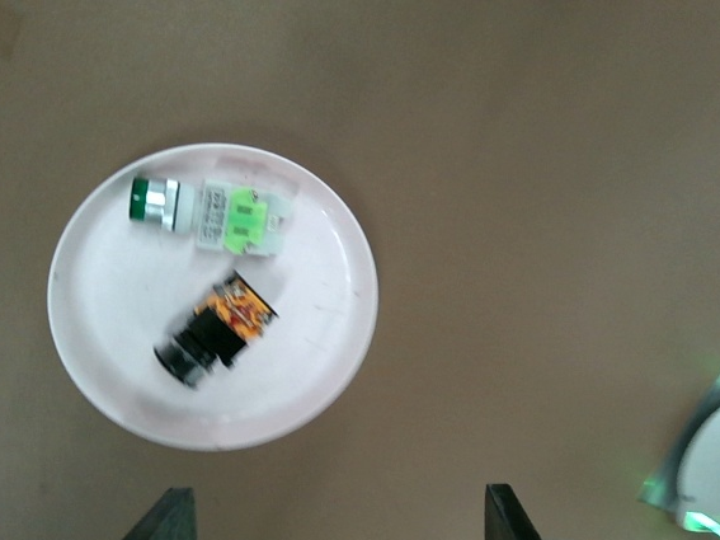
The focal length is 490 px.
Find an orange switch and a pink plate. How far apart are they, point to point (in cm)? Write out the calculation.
Orange switch: at (216, 328), depth: about 27.9 cm
Pink plate: at (338, 355), depth: about 33.5 cm
Gap across the image: about 6.8 cm
Depth gap = 33.5 - 27.9 = 5.6 cm
Straight-line distance = sqrt(gap across the image^2 + depth gap^2) = sqrt(6.8^2 + 5.6^2) = 8.8 cm
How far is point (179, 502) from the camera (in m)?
0.14
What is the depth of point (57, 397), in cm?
28.2
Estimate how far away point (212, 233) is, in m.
0.27
